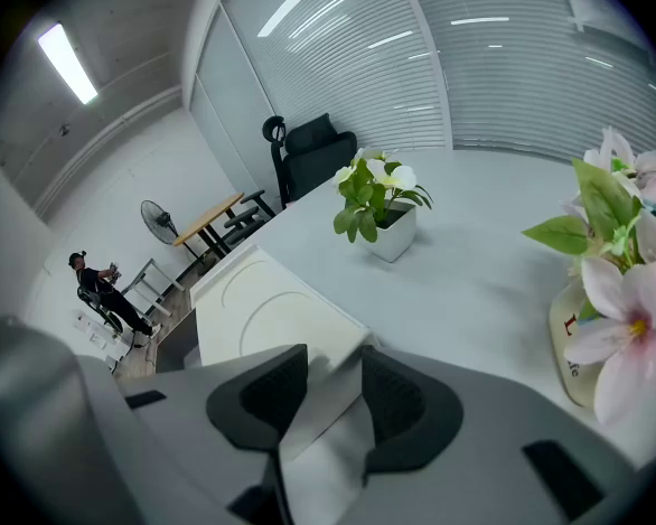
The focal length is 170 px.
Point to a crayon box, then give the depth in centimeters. I can't answer that: there isn't a crayon box in the photo.
